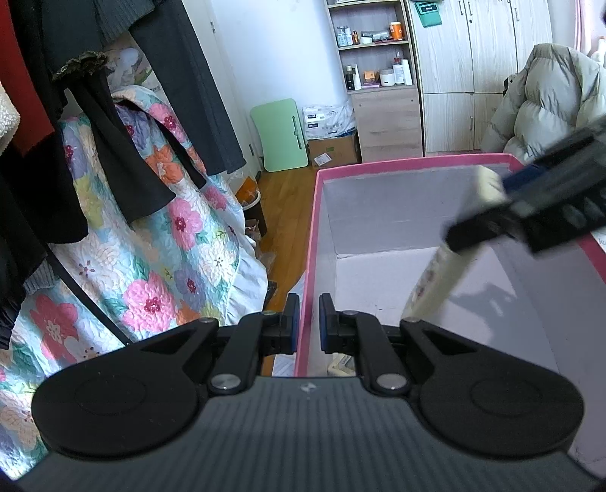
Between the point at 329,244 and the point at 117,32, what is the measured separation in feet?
2.455

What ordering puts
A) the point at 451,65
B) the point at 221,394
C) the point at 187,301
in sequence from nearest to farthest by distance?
the point at 221,394, the point at 187,301, the point at 451,65

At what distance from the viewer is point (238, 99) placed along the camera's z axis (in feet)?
6.749

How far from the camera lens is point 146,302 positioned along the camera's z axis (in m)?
0.584

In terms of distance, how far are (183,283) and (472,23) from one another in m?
2.099

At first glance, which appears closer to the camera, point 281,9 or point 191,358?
point 191,358

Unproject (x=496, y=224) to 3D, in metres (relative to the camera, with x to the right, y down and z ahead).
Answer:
(0.088, -0.004, 0.109)

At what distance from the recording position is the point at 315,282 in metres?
0.174

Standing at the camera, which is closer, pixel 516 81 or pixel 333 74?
pixel 516 81

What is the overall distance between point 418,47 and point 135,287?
1.877 m

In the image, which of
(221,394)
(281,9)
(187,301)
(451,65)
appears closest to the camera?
(221,394)

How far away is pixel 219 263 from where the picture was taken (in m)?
0.956

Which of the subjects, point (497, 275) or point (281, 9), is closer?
point (497, 275)

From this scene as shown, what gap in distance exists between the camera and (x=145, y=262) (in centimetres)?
59.2

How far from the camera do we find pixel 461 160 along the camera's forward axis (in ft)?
0.773

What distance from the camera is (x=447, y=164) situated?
240 mm

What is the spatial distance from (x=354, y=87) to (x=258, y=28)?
2.937 ft

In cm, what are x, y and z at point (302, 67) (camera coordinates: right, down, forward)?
(-3.1, -125.1, 188.6)

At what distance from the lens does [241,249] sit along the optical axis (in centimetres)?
106.4

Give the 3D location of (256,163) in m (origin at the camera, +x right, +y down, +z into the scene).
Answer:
(-0.425, -0.597, 2.372)

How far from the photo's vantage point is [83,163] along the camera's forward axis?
1.489 feet

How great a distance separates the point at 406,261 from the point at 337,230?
0.083 meters

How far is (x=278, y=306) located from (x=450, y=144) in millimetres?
1574
